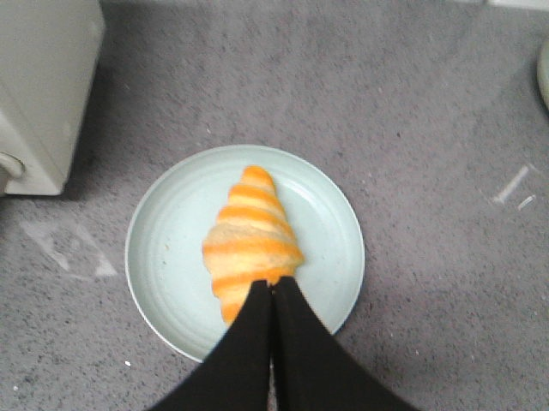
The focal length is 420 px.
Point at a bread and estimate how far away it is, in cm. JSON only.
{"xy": [250, 244], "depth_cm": 33.3}
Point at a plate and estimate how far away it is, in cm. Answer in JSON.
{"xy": [174, 216], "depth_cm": 38.3}
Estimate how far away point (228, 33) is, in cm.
50.3
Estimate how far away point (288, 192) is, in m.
0.408
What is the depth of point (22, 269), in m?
0.350
